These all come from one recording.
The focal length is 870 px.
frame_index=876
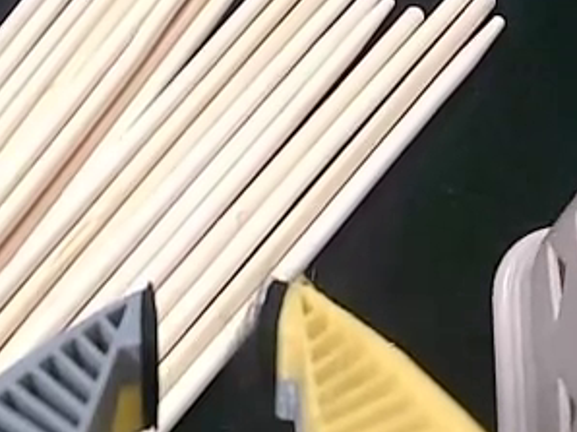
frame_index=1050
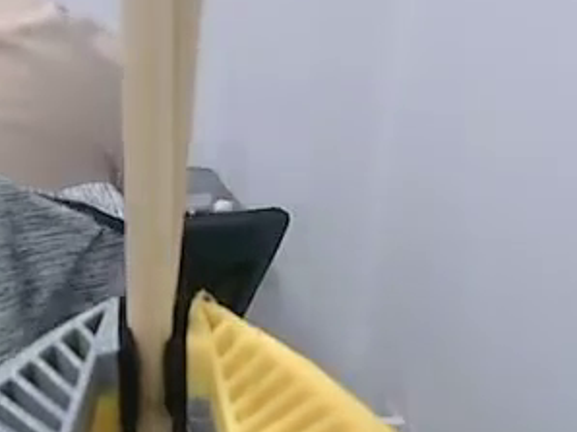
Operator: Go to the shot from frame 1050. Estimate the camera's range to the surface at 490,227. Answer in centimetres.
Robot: 140.9
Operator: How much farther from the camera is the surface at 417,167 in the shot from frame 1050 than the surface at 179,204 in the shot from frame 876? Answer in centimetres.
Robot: 140.0
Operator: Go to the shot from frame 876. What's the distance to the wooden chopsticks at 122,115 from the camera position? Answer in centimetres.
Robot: 23.2
